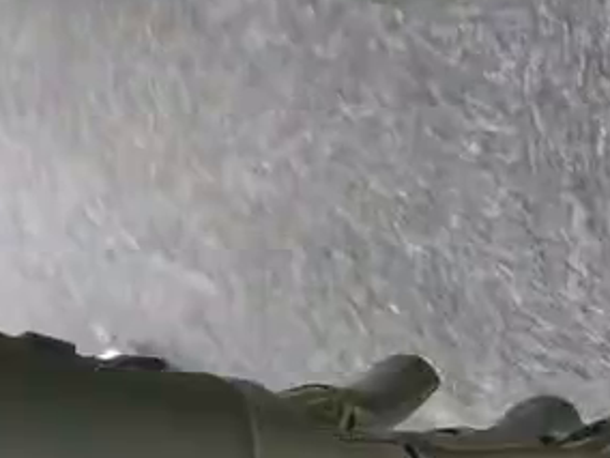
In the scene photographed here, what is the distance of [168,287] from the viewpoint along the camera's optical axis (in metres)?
1.413

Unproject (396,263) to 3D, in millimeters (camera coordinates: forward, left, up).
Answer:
(975, -97, -36)

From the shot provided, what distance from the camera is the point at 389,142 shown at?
951 millimetres

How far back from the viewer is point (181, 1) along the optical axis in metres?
1.227

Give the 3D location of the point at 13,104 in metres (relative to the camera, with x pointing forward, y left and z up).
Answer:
(1.739, 0.470, 0.204)

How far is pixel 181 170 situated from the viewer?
1.312 m

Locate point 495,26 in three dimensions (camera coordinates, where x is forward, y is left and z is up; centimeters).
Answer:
(80.6, -16.5, 17.5)

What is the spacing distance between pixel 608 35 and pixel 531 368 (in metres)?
0.312

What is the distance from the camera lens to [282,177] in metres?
1.121

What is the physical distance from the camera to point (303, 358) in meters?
1.155

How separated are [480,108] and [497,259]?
13.8 cm

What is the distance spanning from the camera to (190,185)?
4.263 ft

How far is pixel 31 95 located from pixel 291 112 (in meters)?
0.723

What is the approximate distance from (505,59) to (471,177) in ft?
0.383

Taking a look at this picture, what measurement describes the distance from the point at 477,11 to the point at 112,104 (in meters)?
0.740

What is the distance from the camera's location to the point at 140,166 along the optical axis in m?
1.402

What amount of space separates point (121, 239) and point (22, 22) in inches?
15.65

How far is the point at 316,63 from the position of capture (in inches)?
40.35
